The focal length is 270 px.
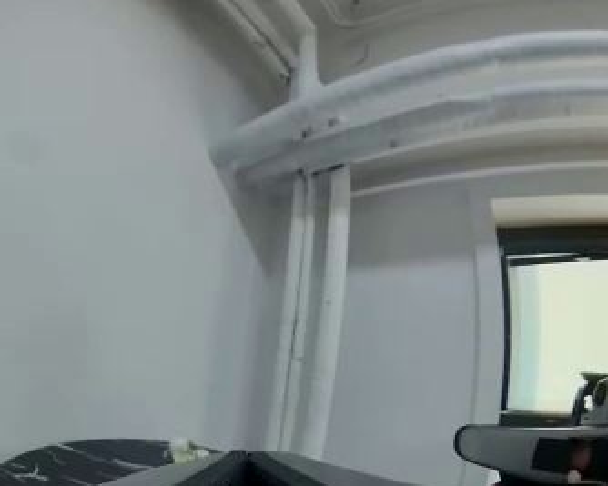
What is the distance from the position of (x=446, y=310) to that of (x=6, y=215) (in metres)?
1.511

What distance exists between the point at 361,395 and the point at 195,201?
1085 millimetres

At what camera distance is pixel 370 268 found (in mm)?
1259

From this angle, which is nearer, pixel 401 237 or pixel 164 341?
pixel 164 341

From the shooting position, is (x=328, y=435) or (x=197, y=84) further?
(x=197, y=84)

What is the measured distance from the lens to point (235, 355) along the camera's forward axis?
1.204 metres

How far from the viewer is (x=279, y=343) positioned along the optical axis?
3.535ft

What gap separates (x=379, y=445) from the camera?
35.48 inches

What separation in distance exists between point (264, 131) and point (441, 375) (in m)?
1.184

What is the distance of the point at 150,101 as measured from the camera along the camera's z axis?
1.025 m

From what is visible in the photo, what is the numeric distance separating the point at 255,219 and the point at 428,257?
877 mm

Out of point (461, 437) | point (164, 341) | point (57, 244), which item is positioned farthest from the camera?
point (164, 341)

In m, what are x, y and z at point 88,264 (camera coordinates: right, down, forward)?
(-0.665, 0.035, 0.700)

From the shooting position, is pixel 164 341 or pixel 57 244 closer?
pixel 57 244

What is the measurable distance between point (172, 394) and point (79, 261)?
609 mm

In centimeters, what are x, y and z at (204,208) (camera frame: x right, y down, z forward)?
(-43.3, -16.8, 120.0)

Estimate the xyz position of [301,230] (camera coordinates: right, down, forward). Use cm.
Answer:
(-1.1, -5.7, 126.8)

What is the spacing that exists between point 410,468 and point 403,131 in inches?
49.89

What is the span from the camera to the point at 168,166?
3.475 feet

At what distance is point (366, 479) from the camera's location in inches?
2.58

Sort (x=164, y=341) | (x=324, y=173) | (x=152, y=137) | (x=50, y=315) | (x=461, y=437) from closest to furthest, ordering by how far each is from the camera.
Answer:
(x=461, y=437), (x=50, y=315), (x=164, y=341), (x=152, y=137), (x=324, y=173)

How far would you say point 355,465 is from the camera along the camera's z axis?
34.98 inches

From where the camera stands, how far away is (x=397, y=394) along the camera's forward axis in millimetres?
976
